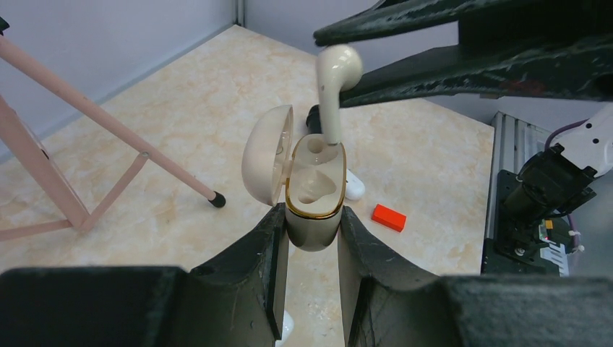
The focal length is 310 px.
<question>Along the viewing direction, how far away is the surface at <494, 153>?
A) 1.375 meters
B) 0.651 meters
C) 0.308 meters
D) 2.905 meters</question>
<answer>B</answer>
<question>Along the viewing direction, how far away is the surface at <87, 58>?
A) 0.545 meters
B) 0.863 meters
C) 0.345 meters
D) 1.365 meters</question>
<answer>A</answer>
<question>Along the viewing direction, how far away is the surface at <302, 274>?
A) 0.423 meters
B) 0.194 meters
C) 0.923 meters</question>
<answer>A</answer>
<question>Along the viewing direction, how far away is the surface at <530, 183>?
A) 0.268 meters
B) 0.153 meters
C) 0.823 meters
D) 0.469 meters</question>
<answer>D</answer>
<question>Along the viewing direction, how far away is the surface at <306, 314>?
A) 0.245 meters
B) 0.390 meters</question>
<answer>B</answer>
